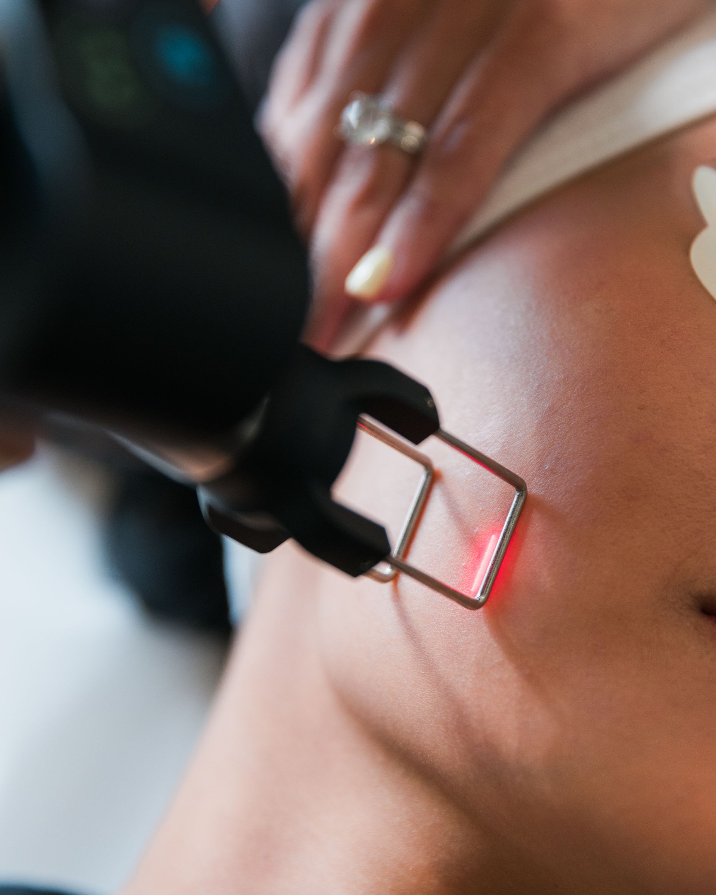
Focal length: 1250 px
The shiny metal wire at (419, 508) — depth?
25.5 centimetres

